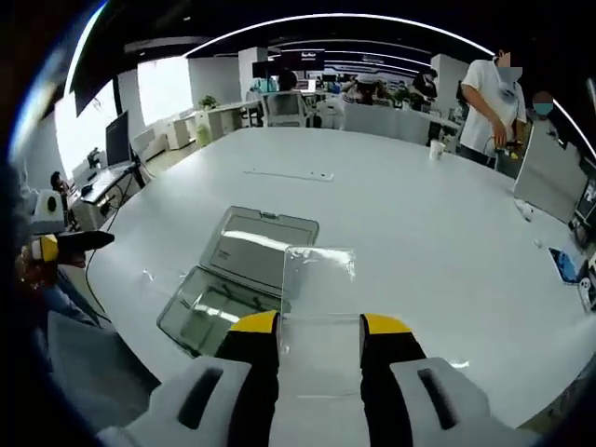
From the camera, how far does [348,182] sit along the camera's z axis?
0.531 m

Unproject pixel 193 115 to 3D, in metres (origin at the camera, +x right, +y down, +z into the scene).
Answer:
(-2.558, -2.362, 3.106)

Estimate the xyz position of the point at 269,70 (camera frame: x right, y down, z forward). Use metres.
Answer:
(-0.807, -2.895, 2.707)

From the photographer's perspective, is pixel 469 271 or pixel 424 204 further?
pixel 424 204

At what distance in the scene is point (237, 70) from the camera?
4110 millimetres

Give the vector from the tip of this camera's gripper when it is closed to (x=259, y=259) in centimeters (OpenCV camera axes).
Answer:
(-8.9, -0.8, 14.4)

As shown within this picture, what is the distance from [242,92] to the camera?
4.441 metres

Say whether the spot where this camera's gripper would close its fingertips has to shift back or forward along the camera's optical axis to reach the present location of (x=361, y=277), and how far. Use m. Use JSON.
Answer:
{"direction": "forward", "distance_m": 0.171}

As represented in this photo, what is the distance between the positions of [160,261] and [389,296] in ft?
1.442

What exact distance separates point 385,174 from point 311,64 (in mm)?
2531

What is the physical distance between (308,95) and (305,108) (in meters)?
0.620

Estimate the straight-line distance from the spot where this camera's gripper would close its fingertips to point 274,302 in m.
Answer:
0.125

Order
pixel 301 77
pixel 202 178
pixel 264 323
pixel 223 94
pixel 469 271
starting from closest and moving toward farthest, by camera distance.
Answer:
pixel 264 323
pixel 469 271
pixel 202 178
pixel 301 77
pixel 223 94

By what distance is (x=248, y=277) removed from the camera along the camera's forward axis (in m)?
0.257

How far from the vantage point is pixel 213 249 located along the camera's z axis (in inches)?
11.22

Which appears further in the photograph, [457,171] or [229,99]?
[229,99]

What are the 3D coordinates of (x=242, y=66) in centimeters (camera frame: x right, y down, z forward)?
(-200.8, -455.6, 391.0)

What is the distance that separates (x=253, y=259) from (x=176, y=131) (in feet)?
15.376

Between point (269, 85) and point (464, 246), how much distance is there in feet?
12.978

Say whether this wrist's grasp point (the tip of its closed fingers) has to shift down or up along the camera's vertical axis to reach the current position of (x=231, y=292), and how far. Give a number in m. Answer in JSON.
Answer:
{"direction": "down", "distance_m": 0.044}

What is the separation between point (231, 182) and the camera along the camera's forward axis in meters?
0.551

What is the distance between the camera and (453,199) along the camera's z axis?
483 millimetres

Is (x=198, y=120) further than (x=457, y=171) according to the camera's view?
Yes

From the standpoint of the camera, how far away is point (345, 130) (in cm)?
100.7

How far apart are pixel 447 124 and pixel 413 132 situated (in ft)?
6.294

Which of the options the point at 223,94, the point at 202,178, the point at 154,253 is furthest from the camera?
the point at 223,94

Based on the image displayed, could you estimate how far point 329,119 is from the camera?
92.76 inches
